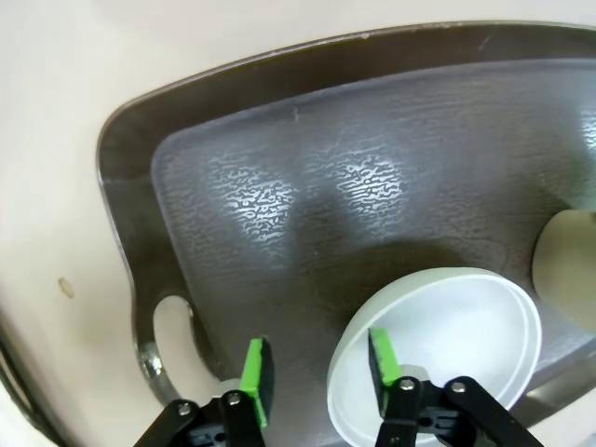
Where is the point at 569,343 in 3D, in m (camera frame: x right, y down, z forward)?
(0.233, 0.095, 0.204)

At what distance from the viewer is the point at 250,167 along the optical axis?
165 millimetres

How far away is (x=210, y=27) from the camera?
0.145 metres

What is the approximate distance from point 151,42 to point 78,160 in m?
0.072

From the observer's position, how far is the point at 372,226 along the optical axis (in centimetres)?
18.0

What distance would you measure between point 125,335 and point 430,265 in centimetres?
18.3

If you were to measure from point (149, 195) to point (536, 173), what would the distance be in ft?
0.754

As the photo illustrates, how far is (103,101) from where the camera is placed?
0.477 feet

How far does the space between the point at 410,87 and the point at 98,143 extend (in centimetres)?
16.6

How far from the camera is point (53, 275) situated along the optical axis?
0.533 feet

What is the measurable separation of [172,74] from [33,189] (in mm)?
102

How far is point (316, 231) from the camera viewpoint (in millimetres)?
177

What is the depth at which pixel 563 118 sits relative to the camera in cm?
16.6

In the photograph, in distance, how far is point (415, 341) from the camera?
16.8 cm

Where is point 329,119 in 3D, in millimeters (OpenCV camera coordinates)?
(19, -56, 164)

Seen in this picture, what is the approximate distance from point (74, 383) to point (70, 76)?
0.633ft

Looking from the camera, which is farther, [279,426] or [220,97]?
[279,426]

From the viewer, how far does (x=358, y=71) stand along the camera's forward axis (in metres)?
0.156

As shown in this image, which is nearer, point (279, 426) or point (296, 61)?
point (296, 61)

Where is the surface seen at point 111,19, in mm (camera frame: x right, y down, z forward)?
(-96, -112, 135)
